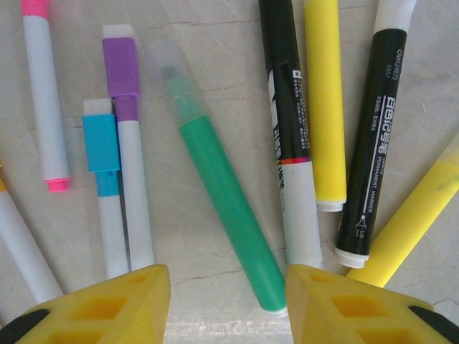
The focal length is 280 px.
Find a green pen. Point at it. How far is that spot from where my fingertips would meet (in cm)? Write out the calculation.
Where the fingertips would meet: pixel (227, 279), depth: about 9.3 cm
Green pen: pixel (219, 177), depth: about 12.3 cm
Forward = object depth - fingertip depth = 12.3 - 9.3 = 3.0 cm
Right of the fingertips: about -0.4 cm
Down from the fingertips: about -3.3 cm
Total distance = sqrt(forward^2 + right^2 + down^2) = sqrt(3.0^2 + (-0.4)^2 + (-3.3)^2) = 4.5 cm
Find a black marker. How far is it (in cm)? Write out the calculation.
Location: (394, 13)
Edges: (358, 129), (389, 134)
Span in the image = sqrt((389 - 358)^2 + (134 - 129)^2) = 31 px
Actual span: about 1.4 cm
Distance = focal length * actual span / span in the image = 280 * 1.4 / 31 = 12.6 cm
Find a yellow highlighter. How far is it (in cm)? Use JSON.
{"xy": [397, 239], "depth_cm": 13.5}
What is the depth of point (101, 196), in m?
0.120
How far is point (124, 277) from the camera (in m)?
0.079
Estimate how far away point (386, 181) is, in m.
0.146
